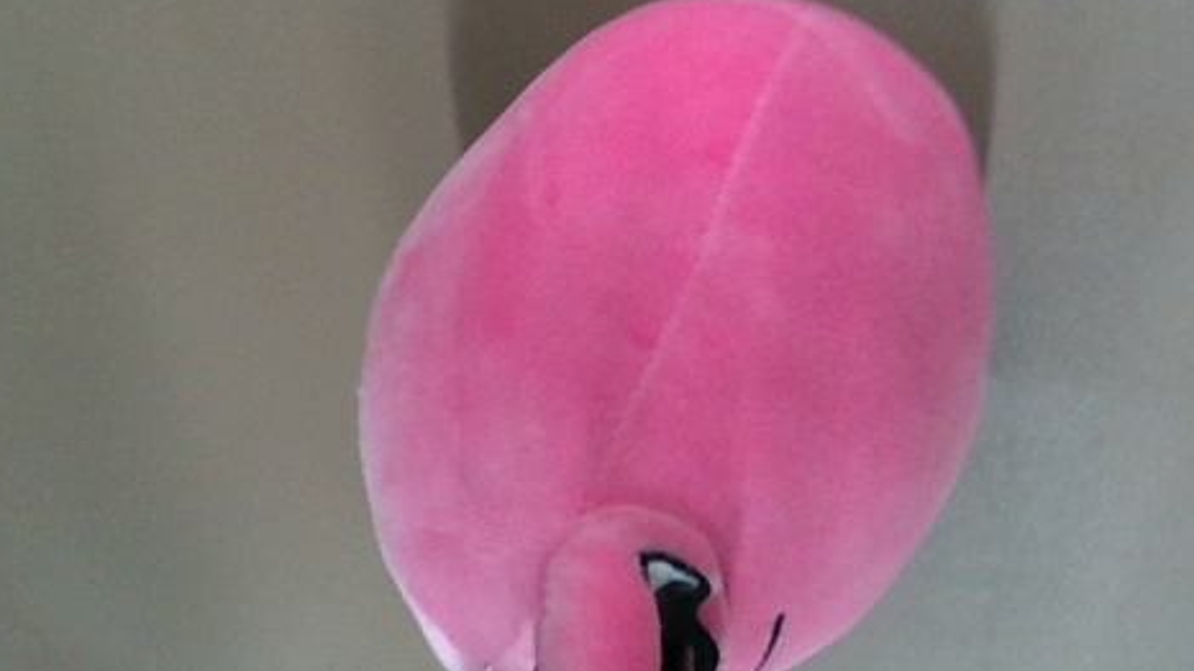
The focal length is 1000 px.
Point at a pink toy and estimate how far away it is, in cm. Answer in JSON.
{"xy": [682, 318], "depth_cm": 16.7}
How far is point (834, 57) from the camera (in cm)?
19.4
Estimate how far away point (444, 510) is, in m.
0.184
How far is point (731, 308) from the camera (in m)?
0.169
